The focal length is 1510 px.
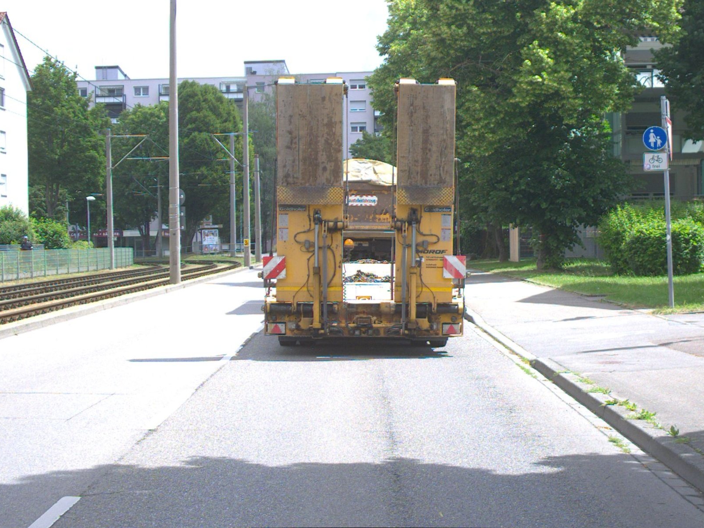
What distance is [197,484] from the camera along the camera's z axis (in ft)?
30.4

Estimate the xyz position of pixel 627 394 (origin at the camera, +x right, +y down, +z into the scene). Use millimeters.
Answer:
(2506, 1176, 13717)

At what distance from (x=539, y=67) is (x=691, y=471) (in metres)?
38.4

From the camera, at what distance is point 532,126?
51.4m

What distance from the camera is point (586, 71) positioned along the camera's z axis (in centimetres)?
4743

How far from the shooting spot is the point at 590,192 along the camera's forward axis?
50.7 metres

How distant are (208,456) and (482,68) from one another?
41733 millimetres

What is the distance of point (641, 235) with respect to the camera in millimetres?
44104

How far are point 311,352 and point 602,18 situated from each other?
3020 centimetres

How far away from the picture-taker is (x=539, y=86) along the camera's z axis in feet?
154

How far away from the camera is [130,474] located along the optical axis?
966cm

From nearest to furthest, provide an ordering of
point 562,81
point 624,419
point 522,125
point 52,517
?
point 52,517
point 624,419
point 562,81
point 522,125

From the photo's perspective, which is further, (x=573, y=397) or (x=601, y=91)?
(x=601, y=91)

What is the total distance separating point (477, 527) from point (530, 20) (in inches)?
1851

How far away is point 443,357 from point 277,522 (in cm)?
1121

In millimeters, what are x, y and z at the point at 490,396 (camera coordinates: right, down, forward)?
(1341, 1280, 14634)

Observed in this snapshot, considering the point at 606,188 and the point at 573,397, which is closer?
the point at 573,397

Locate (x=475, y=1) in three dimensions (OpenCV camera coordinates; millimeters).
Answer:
(4102, -8674, 50092)

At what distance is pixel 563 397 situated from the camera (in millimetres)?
14397

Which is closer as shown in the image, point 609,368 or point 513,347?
point 609,368

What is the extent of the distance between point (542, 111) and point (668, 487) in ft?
142

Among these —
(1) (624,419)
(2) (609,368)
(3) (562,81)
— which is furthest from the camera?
(3) (562,81)

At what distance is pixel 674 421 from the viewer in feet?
38.2
